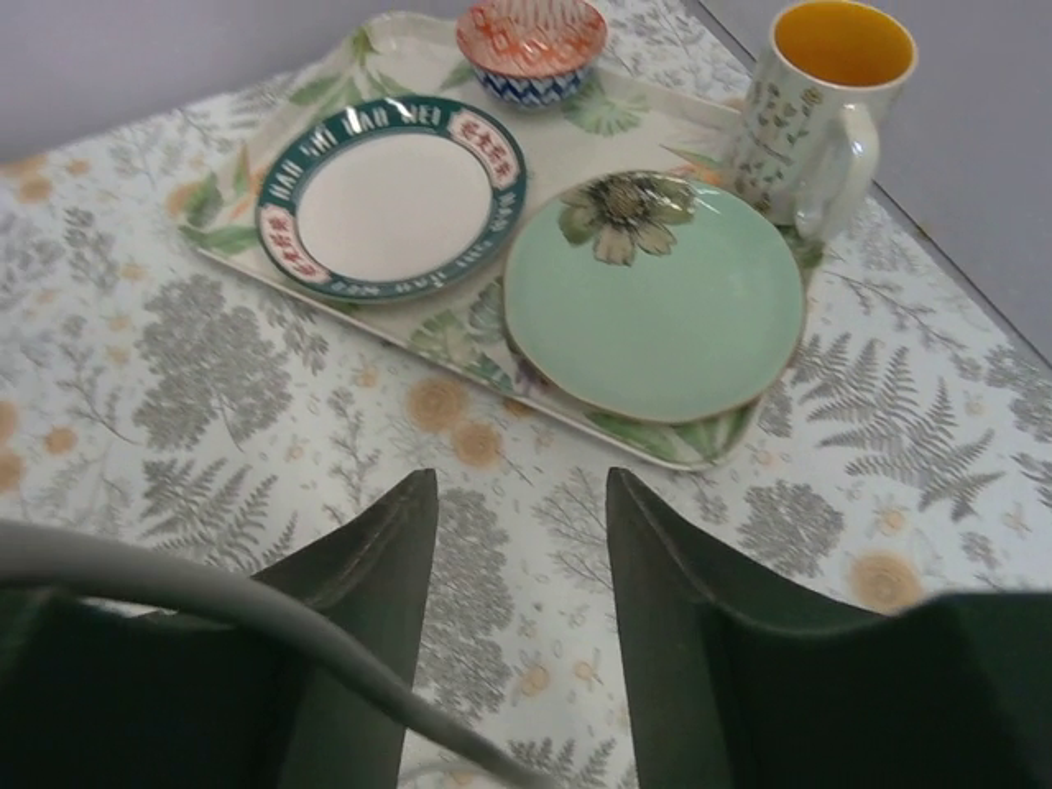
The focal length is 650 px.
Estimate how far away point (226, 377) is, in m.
0.440
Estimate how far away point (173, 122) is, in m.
0.562
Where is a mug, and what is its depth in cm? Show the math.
Position in the image: (839, 61)
Edge pixels: (749, 89), (879, 137)
Apparent span = √((879 - 749)² + (137 - 89)²) = 139 px
Real span ≈ 8.8 cm
Distance from the camera = focal length × real span / apparent span = 650 × 8.8 / 139 = 41.2 cm
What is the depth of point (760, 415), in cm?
41.2
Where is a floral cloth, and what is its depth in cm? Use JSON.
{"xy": [191, 415], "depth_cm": 42.8}
